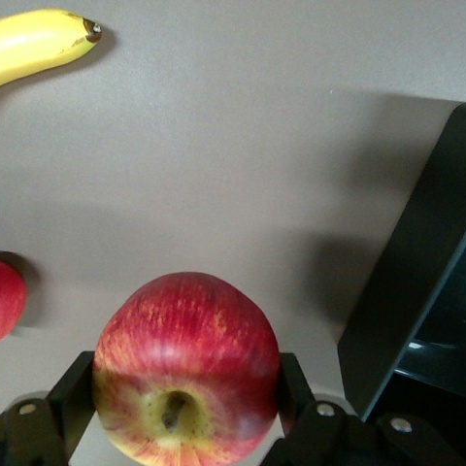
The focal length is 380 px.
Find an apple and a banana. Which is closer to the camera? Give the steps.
Apple: at (186, 354), depth ≈ 12.4 cm
Banana: at (8, 49), depth ≈ 26.1 cm
Comparison: 12.4 < 26.1
Answer: apple
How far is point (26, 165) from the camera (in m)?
0.323
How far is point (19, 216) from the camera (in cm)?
33.8
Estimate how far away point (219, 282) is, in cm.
15.4
